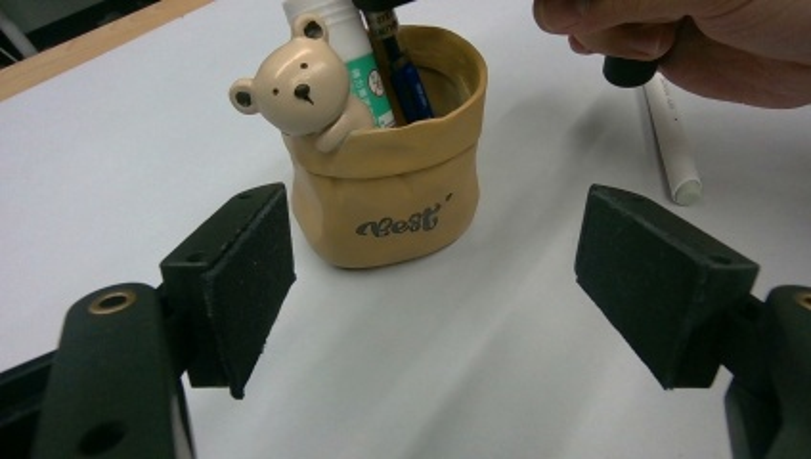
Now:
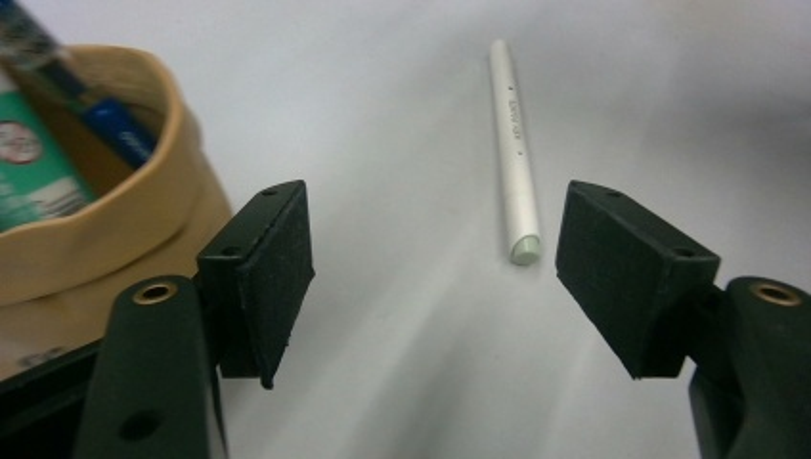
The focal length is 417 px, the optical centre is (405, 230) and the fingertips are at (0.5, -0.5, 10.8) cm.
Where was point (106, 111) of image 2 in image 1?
[410, 70]
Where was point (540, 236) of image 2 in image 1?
[699, 182]
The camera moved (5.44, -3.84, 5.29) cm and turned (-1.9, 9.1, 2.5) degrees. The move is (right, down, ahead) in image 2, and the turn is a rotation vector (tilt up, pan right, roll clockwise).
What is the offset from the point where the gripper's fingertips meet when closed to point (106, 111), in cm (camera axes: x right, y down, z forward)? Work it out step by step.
Match in image 1: (410, 70)
Lens distortion: small
Corrected for the turn = (410, 70) rotated by (1.9, -9.1, -2.5) degrees = (335, 53)
Disparity in x = 335 - 106 = 229 px
Pixels from centre = 335 - 405 = -70 px
Depth = (focal length * move right - pixels from centre * move ahead) / disparity = (417 * 5.44 - (-70) * 5.29) / 229 = (2268.48 - (-370.3)) / 229 = 2638.78 / 229 = 11.5 cm
Right of the camera ~ -8.4 cm
Down from the camera ~ -3.3 cm
From the fingertips = (right, down, depth) - fingertips = (-8.4, -3.3, 11.5) - (0.5, -0.5, 10.8) = (-8.9, -2.8, 0.7) cm
Would the fingertips close on that exact spot? no
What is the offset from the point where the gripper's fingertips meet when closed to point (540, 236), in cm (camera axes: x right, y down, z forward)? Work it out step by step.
Match in image 1: (699, 182)
Lens distortion: small
Corrected for the turn = (699, 182) rotated by (1.9, -9.1, -2.5) degrees = (608, 163)
Disparity in y = 163 - 236 = -73 px
Pixels from centre = 163 - 230 = -67 px
Depth = (focal length * move down - pixels from centre * move ahead) / disparity = (417 * (-3.84) - (-67) * 5.29) / (-73) = (-1601.28 - (-354.43)) / (-73) = -1246.85 / (-73) = 17.1 cm
Right of the camera = (x - centre x) * depth / focal length = (540 - 405) * 17.1 / 417 = 5.5 cm
Down from the camera = (y - centre y) * depth / focal length = (236 - 230) * 17.1 / 417 = 0.2 cm
From the fingertips = (right, down, depth) - fingertips = (5.5, 0.2, 17.1) - (0.5, -0.5, 10.8) = (5.0, 0.7, 6.3) cm
Would the fingertips close on that exact spot? no
